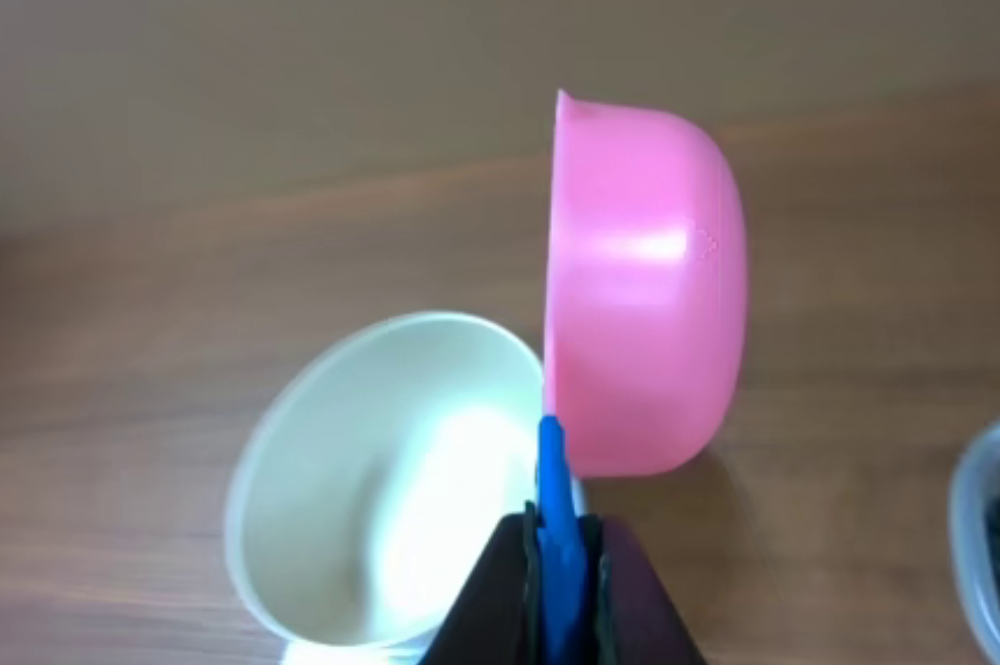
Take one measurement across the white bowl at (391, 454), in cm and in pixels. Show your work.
True span ≈ 16.7 cm
Edge pixels: (269, 629), (497, 326)
Span in pixels = √((497 − 269)² + (629 − 326)²) = 379 px
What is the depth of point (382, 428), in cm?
42.3
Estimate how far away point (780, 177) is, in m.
0.525
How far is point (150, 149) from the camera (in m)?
0.695
